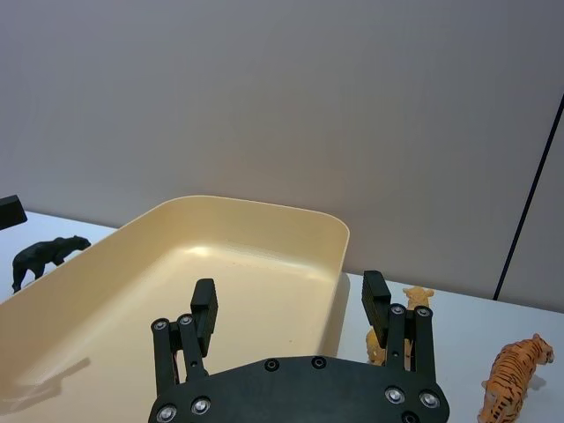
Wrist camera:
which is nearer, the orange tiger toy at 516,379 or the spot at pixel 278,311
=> the orange tiger toy at 516,379
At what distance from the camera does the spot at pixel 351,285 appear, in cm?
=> 43.4 cm
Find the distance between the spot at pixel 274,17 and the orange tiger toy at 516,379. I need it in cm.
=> 39.9 cm
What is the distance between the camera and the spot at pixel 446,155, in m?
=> 0.377 m
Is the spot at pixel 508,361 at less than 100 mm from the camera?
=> no
